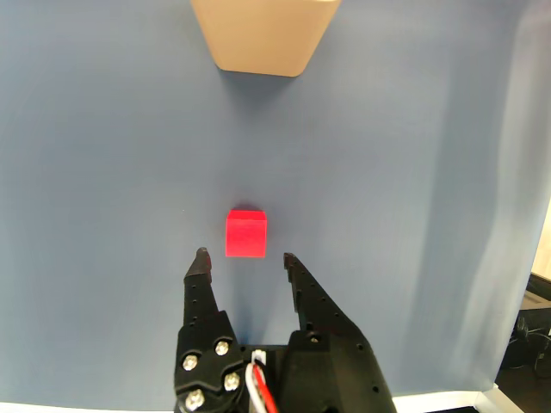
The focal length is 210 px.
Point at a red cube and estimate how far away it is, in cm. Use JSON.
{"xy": [246, 235], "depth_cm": 16.6}
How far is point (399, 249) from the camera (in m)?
0.205
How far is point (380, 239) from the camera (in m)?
0.202
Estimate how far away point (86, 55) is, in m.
0.166
